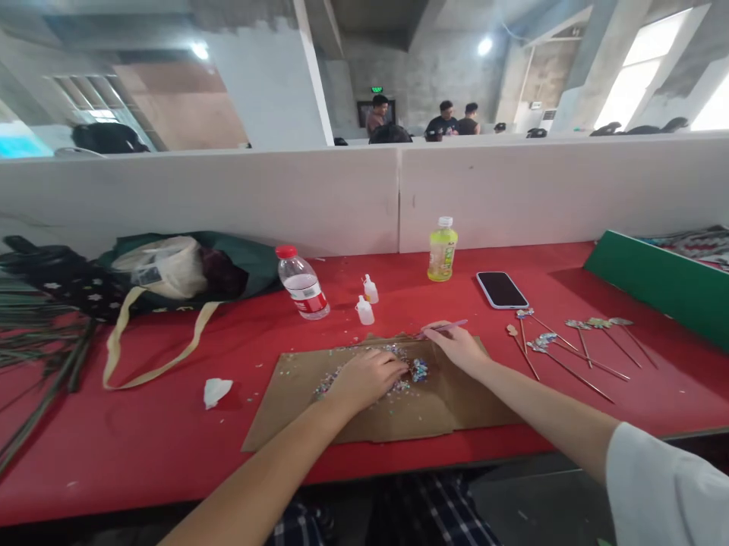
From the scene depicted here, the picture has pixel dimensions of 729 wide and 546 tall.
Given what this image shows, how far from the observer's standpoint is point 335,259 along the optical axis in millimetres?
833

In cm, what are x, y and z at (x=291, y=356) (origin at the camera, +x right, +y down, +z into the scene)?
(-13.0, 20.4, 46.8)

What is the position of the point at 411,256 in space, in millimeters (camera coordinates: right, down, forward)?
(160, -72, 793)

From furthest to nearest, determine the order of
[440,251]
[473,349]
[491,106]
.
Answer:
[491,106] > [440,251] > [473,349]

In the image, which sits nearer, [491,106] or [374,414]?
[374,414]

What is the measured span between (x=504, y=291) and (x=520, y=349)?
204mm

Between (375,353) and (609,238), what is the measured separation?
0.687 metres

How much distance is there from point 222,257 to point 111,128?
95.1 centimetres

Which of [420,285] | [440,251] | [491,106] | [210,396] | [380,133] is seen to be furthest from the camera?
[491,106]

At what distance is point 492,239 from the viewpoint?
72.5cm

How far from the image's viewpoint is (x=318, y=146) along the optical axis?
1642mm

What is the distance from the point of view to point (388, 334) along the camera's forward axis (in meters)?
0.479

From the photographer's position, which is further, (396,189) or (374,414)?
(396,189)

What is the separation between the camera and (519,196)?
722mm

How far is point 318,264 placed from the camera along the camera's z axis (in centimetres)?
81.6

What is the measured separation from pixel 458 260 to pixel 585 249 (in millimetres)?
455

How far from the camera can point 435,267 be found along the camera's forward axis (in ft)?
1.968

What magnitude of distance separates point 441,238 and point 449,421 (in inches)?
17.62

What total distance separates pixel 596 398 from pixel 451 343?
9.40 inches

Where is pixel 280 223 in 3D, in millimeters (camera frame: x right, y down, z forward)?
(-229, -185, 731)

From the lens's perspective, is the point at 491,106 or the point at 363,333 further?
the point at 491,106

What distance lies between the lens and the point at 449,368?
1.272ft

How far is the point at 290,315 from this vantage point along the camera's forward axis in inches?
23.65
